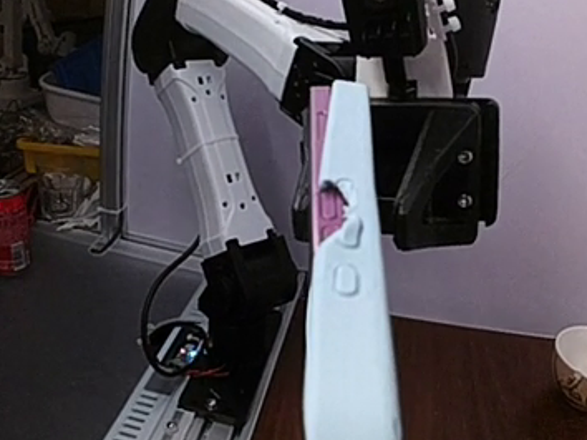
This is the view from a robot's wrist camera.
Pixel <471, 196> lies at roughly 0.255 m from the camera.
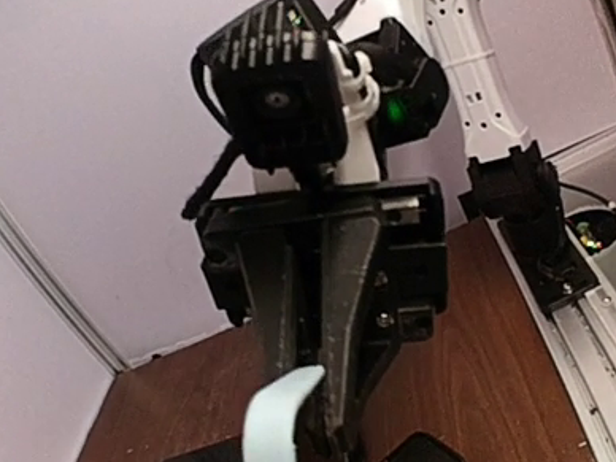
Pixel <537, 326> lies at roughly 0.507 m from the camera.
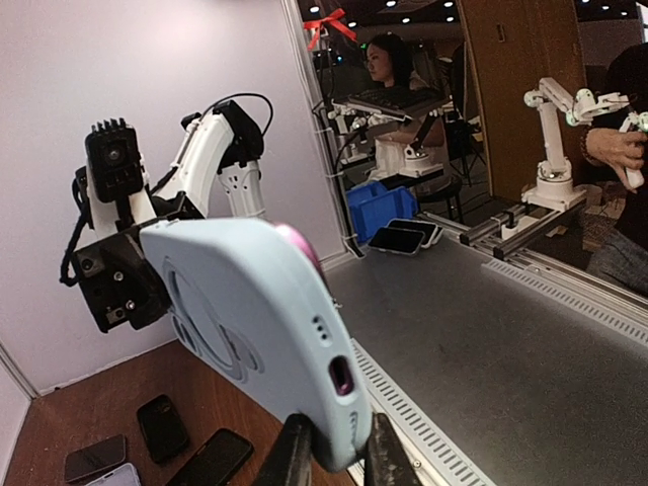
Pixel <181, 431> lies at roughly 0.472 m from the camera.
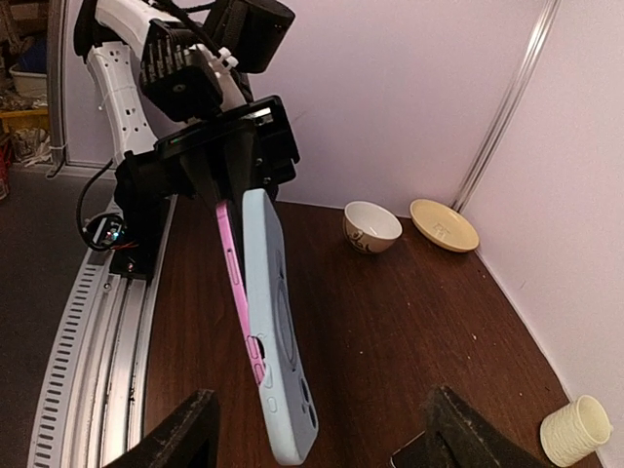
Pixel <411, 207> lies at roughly 0.804 m from the camera.
